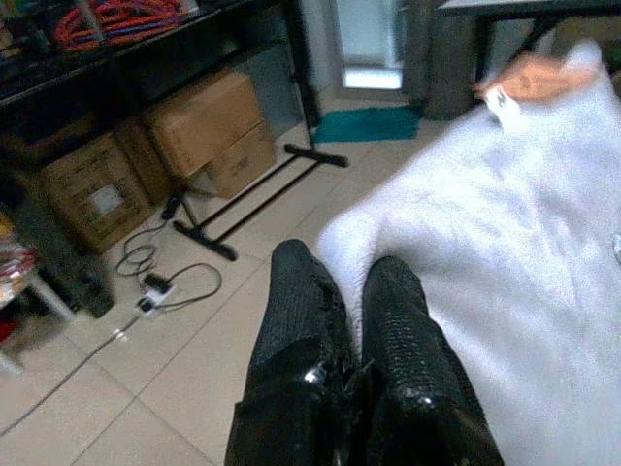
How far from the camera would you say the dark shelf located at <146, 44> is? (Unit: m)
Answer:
That's 1.10 m.
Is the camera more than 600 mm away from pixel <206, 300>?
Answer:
Yes
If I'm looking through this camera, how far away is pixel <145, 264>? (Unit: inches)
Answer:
I'd say 53 in.
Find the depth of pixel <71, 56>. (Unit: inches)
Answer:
That's 42 in.
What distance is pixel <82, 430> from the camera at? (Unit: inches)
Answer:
38 in or so.
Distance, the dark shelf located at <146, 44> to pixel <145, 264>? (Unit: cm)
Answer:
I'd say 70 cm.
